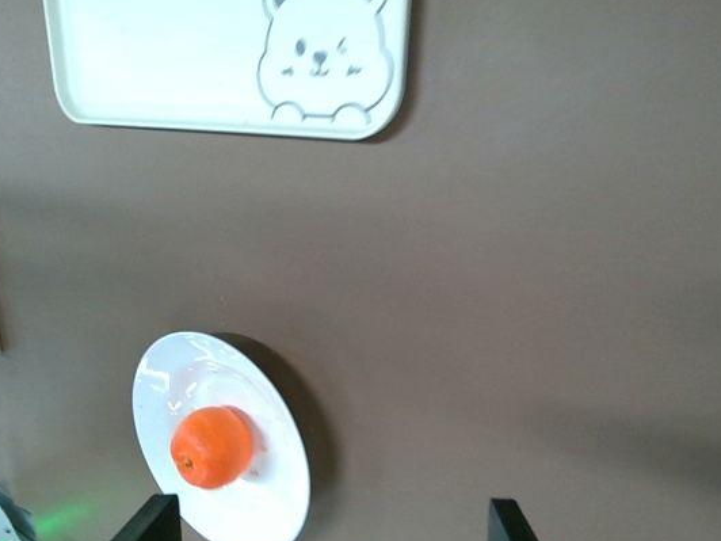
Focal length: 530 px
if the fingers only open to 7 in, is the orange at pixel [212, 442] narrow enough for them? Yes.
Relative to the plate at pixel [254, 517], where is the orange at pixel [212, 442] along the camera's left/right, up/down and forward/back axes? Left: 1.0 in, up: 3.3 in, back: 2.0 in.
